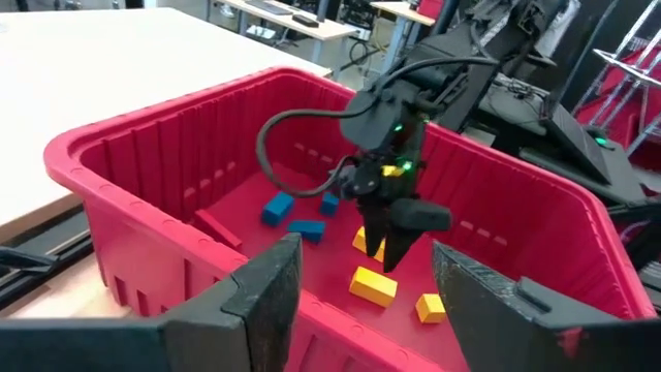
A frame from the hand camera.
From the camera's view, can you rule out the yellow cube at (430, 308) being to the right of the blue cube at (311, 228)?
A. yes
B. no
B
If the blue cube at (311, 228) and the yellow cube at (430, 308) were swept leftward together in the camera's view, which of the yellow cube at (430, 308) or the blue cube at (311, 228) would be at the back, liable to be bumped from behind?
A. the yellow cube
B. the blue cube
A
